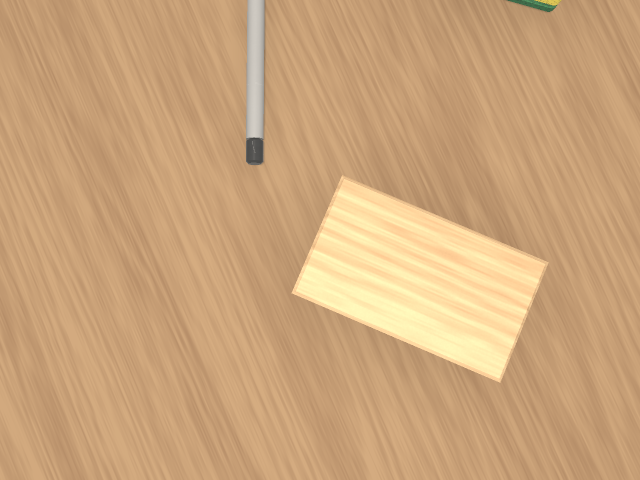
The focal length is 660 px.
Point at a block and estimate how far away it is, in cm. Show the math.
Pixel: (420, 278)
Edges: (317, 234), (523, 322)
Span in the image = sqrt((523 - 317)^2 + (322 - 234)^2) = 224 px
True span ≈ 9.0 cm
Depth = focal length * true span / span in the image = 660 * 9.0 / 224 = 26.5 cm
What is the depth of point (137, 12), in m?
0.307
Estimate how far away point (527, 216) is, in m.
0.301
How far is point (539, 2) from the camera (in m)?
0.302
